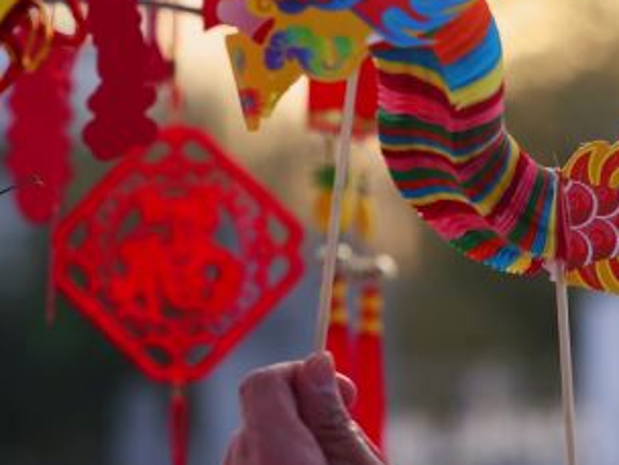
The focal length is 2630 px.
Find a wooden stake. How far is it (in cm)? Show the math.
Position in the image: (336, 209)
Edge pixels: (318, 349), (357, 68)
Span in the image = sqrt((357 - 318)^2 + (349 - 68)^2) = 284 px
True span: about 11.9 cm
Distance = focal length * true span / span in the image = 2630 * 11.9 / 284 = 110.2 cm
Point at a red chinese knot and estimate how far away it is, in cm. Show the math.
Position in the image: (178, 255)
Edge pixels: (96, 325), (257, 182)
Span in the image = sqrt((257 - 96)^2 + (325 - 182)^2) = 215 px
True span: about 12.3 cm
Distance = focal length * true span / span in the image = 2630 * 12.3 / 215 = 150.5 cm
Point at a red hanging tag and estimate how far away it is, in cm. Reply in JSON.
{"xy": [121, 15], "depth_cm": 121.1}
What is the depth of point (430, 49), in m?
1.128
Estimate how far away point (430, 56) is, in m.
1.128
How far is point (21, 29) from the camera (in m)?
1.139
